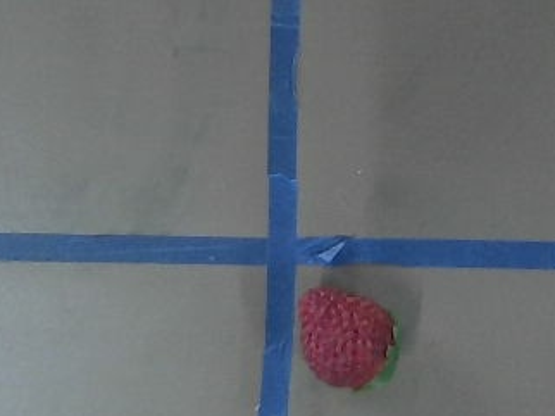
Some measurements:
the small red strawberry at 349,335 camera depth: 256 millimetres
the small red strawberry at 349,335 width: 30 millimetres
